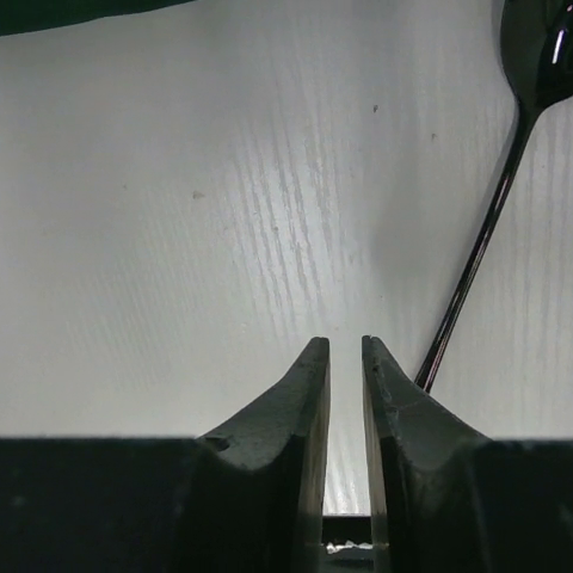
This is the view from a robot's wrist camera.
- Starting at the middle of the photo, does the path to the dark spoon near <568, 38> head towards or away from the right border?
- towards
- Pushing the dark spoon near <568, 38> leftward: does that bring it nearer the image centre?
- yes
